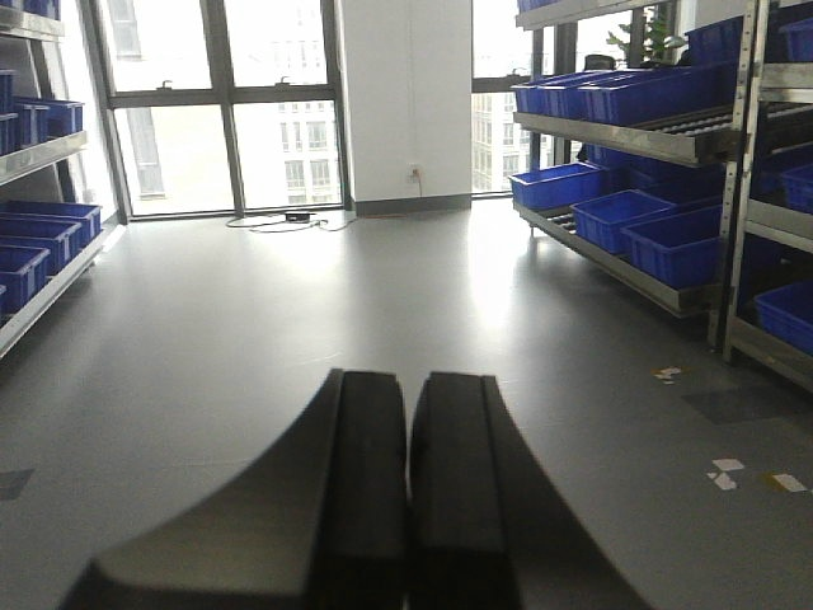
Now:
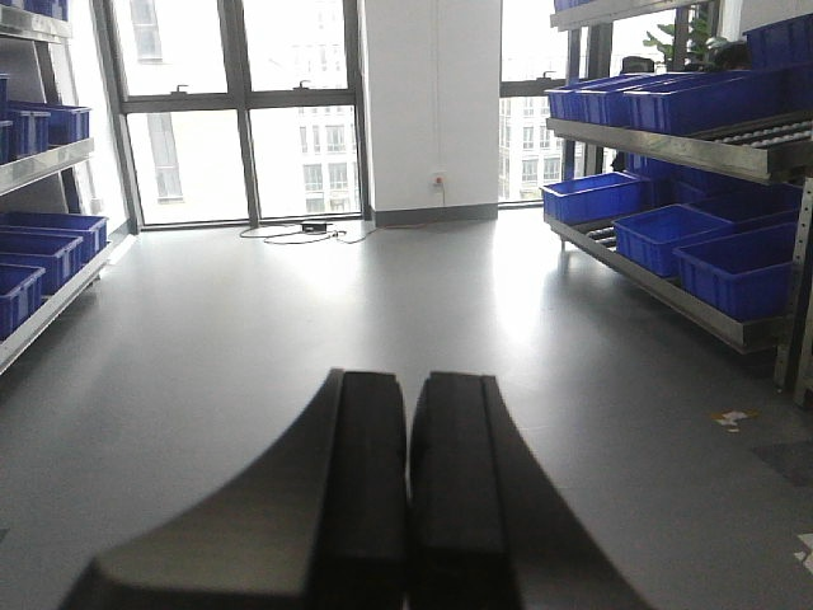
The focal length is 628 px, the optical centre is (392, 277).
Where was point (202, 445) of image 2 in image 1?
[201, 404]
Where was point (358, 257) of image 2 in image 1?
[340, 244]
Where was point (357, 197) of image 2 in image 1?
[339, 192]
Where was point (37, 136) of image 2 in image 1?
[38, 128]
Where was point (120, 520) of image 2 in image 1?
[131, 464]
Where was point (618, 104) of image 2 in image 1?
[574, 99]
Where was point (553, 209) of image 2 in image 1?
[520, 196]
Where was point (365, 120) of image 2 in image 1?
[344, 115]
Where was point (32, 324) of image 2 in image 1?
[38, 301]
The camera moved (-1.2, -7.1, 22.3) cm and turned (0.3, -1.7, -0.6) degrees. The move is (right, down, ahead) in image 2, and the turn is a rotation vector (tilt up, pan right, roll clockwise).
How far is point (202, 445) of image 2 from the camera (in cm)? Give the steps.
Same point in image 1: (201, 404)
Lens distortion: small
Corrected for the turn = (201, 404) rotated by (-0.3, 1.7, 0.6) degrees = (220, 404)
Shift in y = 404 - 445 = -41 px
Pixels from centre = 404 - 277 = 127 px
Depth = (focal length * move down - pixels from centre * move ahead) / shift = (628 * (-7.1) - 127 * 22.3) / (-41) = (-4458.8 - 2832.1) / (-41) = -7290.9 / (-41) = 177.8 cm
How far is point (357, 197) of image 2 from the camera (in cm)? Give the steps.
Same point in image 1: (339, 192)
Lens distortion: small
Corrected for the turn = (339, 192) rotated by (-0.3, 1.7, 0.6) degrees = (359, 195)
Shift in x = 359 - 357 = 2 px, too small to triangulate
Depth ≈ 408.9 cm
